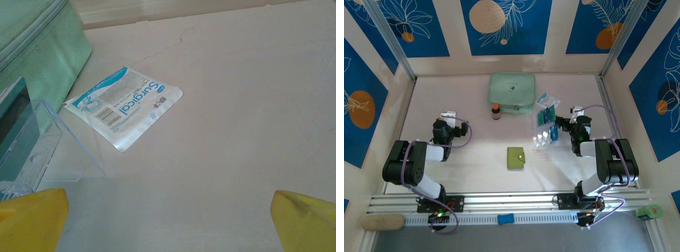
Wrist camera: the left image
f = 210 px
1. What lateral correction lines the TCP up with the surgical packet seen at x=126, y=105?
left 5.0 centimetres
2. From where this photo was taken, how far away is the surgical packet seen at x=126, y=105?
24.1 centimetres
